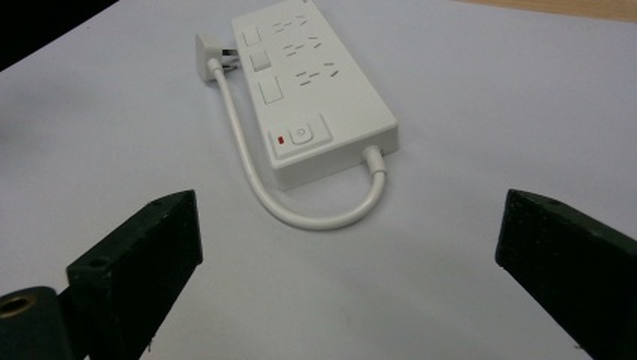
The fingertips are 0.081 m off the table.
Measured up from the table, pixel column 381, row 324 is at 0.000 m.
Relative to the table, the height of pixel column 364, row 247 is 0.000 m.
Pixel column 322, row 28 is 0.025 m above the table.
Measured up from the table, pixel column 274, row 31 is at 0.025 m.
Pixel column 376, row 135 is 0.022 m above the table.
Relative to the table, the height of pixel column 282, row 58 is 0.025 m.
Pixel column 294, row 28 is 0.025 m above the table.
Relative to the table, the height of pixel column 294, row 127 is 0.027 m.
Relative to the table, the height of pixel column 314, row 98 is 0.025 m.
